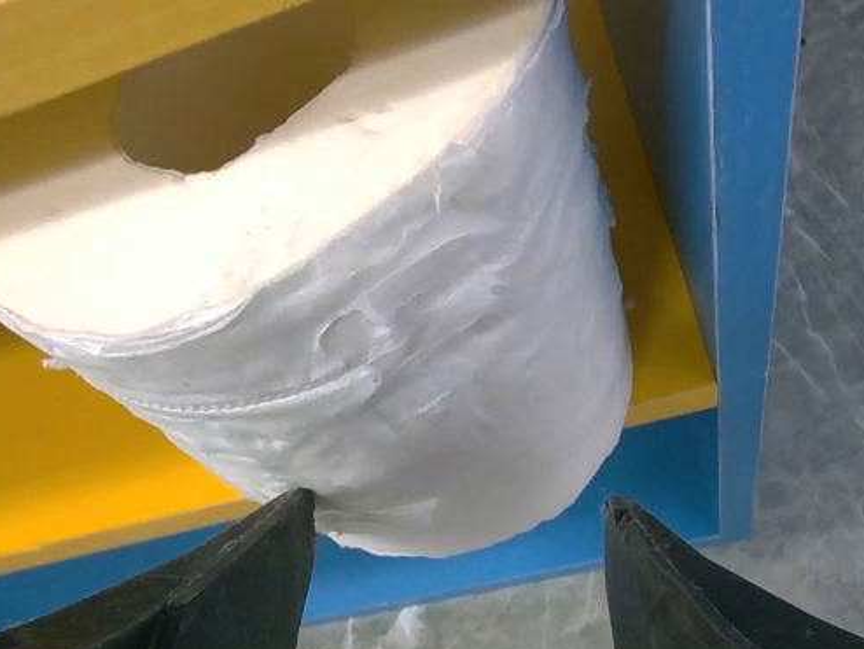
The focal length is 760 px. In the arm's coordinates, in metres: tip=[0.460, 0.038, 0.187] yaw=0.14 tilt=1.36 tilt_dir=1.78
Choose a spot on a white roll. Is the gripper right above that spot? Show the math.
White roll: pixel (333, 301)
Going straight down, the gripper lands at: (455, 511)
Gap right in the picture ≈ 0.004 m
Gap up in the picture ≈ 0.008 m
Picture right, in the arm's axes = (cos(yaw), sin(yaw)) = (cos(0.14), sin(0.14)) = (0.990, 0.140)
Picture up, in the arm's axes = (-sin(yaw), cos(yaw)) = (-0.140, 0.990)
Move = gap right * picture right + gap up * picture up = 0.004 * (0.990, 0.140) + 0.008 * (-0.140, 0.990) = (0.003, 0.008) m
Target = tip + move = (0.460, 0.038) + (0.003, 0.008) = (0.463, 0.046) m
Distance to move = sqrt(0.003^2 + 0.008^2) = 0.009 m
Lined up (within 0.02 m)? 0.009 < 0.02, so yes
